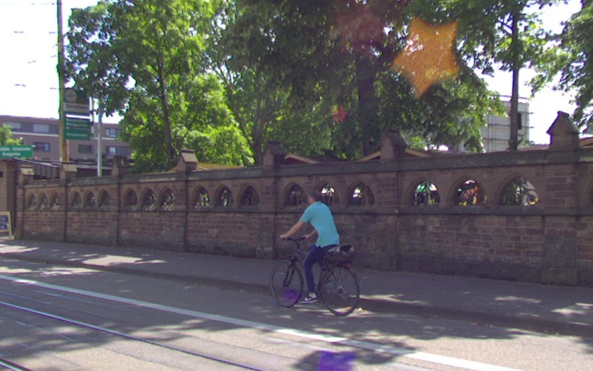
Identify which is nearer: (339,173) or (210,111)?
(339,173)

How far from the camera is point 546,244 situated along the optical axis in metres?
10.1

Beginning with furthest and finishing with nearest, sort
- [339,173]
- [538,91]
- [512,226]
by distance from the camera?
[538,91]
[339,173]
[512,226]

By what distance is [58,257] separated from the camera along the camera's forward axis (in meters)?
17.6

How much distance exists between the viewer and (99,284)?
463 inches

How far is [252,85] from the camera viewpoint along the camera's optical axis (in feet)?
110

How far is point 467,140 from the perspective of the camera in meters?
18.6

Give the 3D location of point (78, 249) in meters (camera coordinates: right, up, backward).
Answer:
(-7.13, -2.04, -19.79)

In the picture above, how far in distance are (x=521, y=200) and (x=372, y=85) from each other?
9.97 m

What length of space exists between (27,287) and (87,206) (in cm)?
993

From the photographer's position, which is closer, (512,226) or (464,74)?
(512,226)

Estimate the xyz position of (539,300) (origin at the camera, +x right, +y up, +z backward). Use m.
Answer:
(3.61, -1.66, -8.82)

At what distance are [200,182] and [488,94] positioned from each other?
9.42 meters

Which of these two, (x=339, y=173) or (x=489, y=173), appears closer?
(x=489, y=173)

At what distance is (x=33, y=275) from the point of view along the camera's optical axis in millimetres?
13582

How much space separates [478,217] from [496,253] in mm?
721

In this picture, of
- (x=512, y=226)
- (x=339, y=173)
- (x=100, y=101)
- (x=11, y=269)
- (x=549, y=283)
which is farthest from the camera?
(x=100, y=101)

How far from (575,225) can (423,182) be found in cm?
313

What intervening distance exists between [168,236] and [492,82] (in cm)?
1109

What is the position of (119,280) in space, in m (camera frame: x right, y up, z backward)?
(-3.75, -1.98, -12.81)

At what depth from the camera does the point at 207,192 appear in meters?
16.3

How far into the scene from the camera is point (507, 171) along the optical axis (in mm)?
10659

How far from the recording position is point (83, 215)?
68.0 ft
